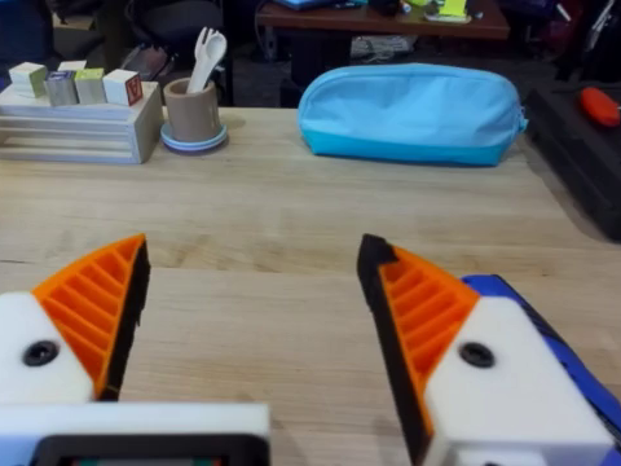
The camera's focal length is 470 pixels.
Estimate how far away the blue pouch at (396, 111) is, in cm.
49.9
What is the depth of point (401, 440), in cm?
28.9
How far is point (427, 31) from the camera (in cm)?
126.4
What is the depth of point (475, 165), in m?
0.53
